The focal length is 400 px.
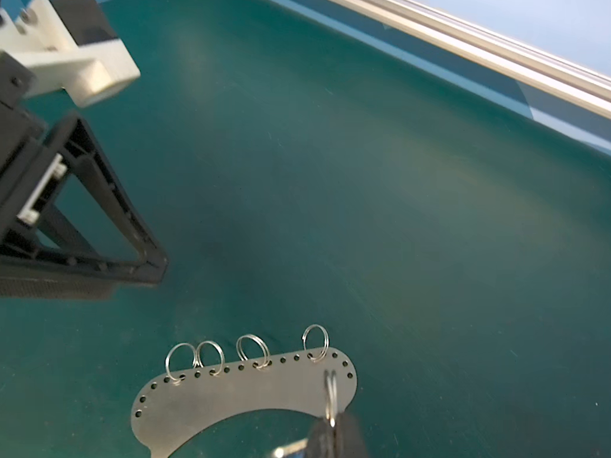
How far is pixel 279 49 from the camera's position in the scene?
563mm

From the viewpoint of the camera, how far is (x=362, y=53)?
568 mm

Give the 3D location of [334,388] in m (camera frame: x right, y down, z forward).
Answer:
(0.022, 0.103, 0.280)

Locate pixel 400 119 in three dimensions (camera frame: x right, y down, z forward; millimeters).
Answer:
(120, -129, 479)

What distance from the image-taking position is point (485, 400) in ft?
0.93

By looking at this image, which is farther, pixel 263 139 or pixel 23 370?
pixel 263 139

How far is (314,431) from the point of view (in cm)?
8.6

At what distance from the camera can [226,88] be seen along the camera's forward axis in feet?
1.63

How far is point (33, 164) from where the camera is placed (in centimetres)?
16.1

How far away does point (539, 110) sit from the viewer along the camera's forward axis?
1.602 ft

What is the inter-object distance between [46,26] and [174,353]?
8.06 inches

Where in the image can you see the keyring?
(267, 359)

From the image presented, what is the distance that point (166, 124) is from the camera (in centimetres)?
44.9

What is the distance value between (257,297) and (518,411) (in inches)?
8.22

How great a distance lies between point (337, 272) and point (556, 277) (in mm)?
201

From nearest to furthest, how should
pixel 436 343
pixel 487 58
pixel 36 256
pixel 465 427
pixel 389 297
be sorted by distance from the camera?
pixel 36 256
pixel 465 427
pixel 436 343
pixel 389 297
pixel 487 58

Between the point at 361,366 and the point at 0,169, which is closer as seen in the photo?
the point at 0,169

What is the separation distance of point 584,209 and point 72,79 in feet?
1.51
